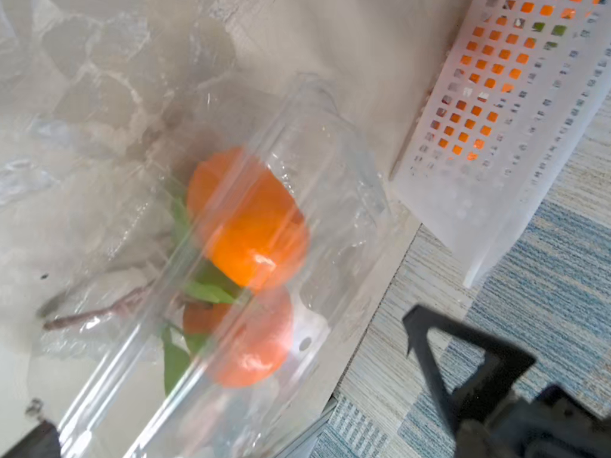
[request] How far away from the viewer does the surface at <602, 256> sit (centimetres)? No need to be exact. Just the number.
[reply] 52
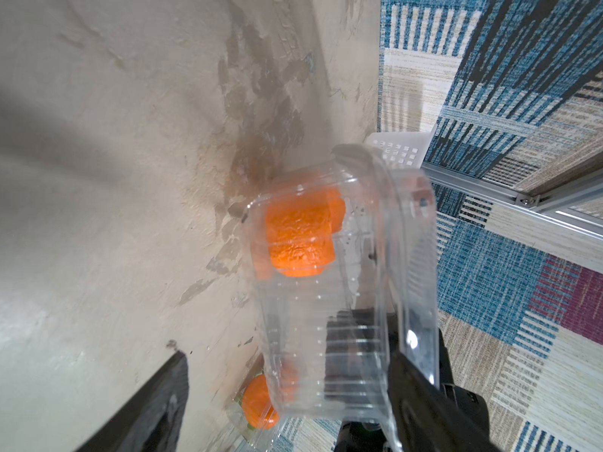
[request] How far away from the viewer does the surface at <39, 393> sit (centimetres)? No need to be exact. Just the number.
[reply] 11
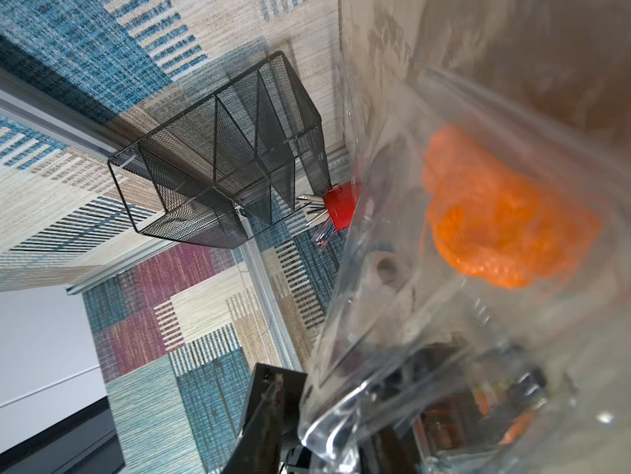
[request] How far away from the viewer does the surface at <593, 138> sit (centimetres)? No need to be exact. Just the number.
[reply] 12
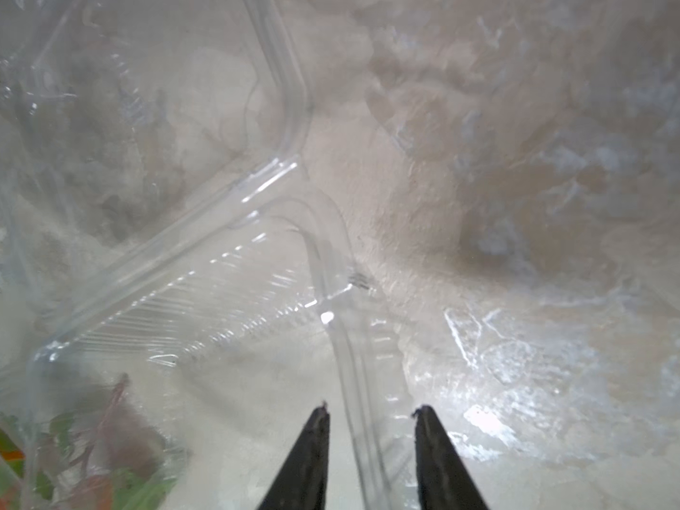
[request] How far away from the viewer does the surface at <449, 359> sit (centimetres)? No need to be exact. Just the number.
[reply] 13
